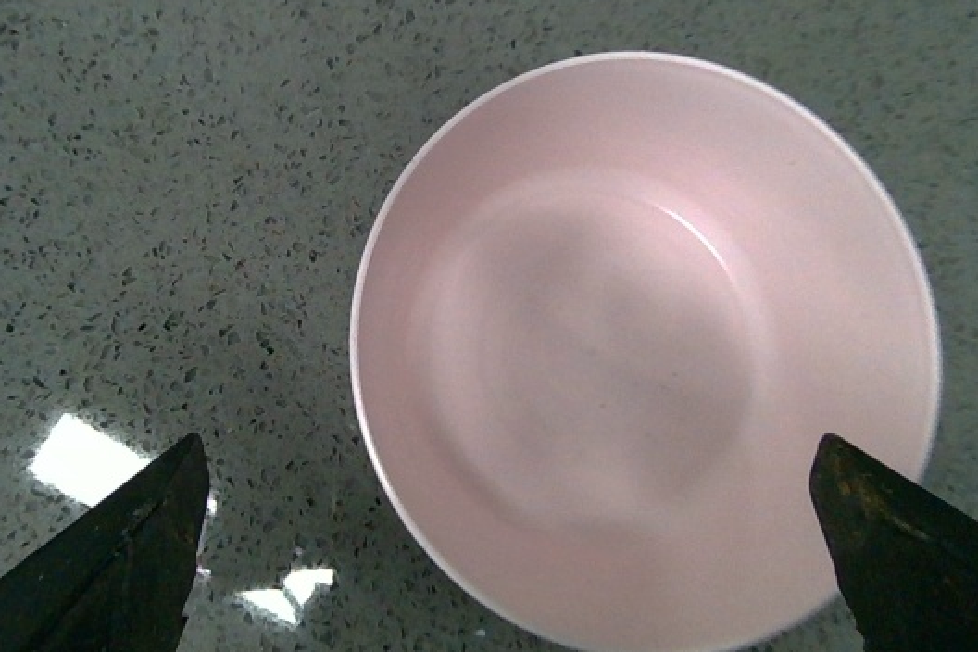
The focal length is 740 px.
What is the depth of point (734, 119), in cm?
16.2
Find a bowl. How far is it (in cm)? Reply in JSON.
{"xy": [641, 280], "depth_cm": 19.1}
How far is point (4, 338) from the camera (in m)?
0.175
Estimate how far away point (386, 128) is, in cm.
19.3
